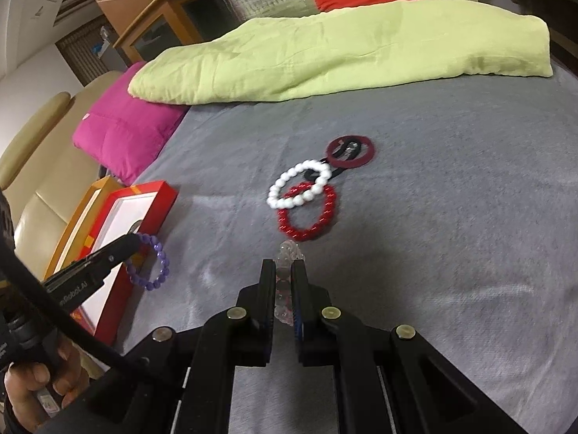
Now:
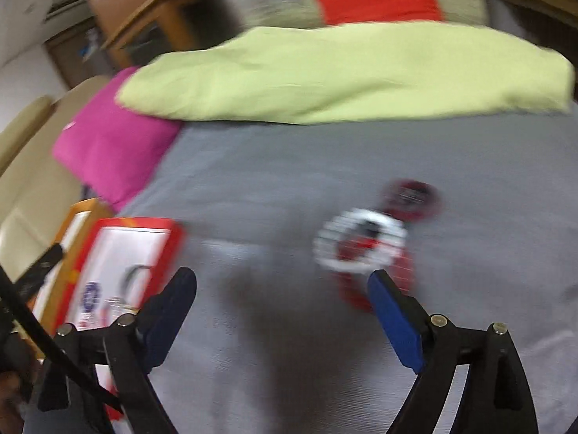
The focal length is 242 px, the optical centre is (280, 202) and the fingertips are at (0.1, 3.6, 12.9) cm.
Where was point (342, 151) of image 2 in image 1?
[307, 119]
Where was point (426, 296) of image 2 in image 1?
[345, 226]
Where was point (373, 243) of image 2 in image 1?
[310, 185]
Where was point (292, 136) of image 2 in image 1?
[269, 111]
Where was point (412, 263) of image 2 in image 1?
[340, 200]
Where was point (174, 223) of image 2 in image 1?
[170, 186]
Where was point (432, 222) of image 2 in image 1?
[367, 167]
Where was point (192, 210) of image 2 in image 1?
[184, 176]
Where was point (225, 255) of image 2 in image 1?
[205, 206]
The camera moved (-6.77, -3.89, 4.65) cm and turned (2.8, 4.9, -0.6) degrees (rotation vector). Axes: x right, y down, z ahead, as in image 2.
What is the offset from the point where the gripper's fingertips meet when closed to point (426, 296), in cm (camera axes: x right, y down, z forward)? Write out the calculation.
Match in image 1: (345, 226)
Lens distortion: too large to triangulate
Depth ≈ 14.6 cm
Right of the camera ≈ 10.9 cm
Down from the camera ≈ 7.0 cm
Offset = (right, down, depth) - fingertips = (10.9, 7.0, 14.6) - (0.1, 3.6, 12.9) = (10.8, 3.4, 1.7) cm
Is that point where the fingertips would close? no
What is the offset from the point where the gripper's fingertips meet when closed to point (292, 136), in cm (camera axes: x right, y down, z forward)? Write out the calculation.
Match in image 1: (269, 111)
Lens distortion: small
With the camera's turn undone = (269, 111) rotated by (-2.8, -4.9, 0.6) degrees = (249, 123)
Parallax in x = 249 - 292 = -43 px
Pixels from centre = 249 - 280 = -31 px
Depth = (focal length * move right - pixels from centre * move ahead) / parallax = (242 * (-6.77) - (-31) * 4.65) / (-43) = (-1638.34 - (-144.15)) / (-43) = -1494.19 / (-43) = 34.7 cm
Right of the camera ≈ 1.8 cm
Down from the camera ≈ -9.7 cm
Offset = (right, down, depth) - fingertips = (1.8, -9.7, 34.7) - (0.1, 3.6, 12.9) = (1.7, -13.3, 21.8) cm
Is that point where the fingertips would close? no
